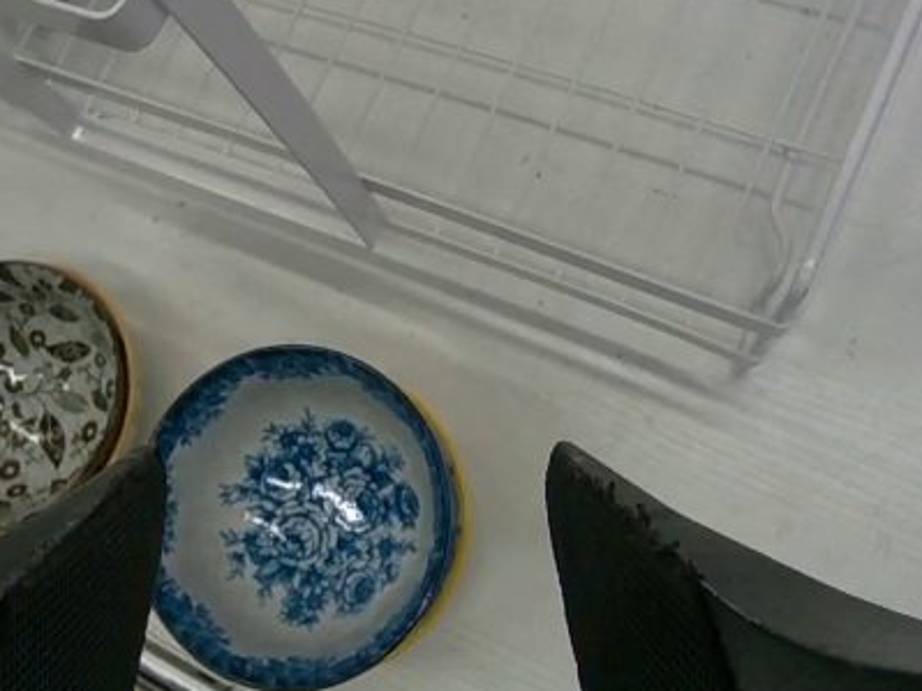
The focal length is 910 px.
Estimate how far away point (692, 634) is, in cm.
8.3
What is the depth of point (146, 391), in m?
0.439
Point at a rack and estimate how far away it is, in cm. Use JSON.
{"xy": [555, 24], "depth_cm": 42.5}
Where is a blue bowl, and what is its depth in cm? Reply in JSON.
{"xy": [313, 491], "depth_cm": 36.6}
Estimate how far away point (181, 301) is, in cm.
44.5
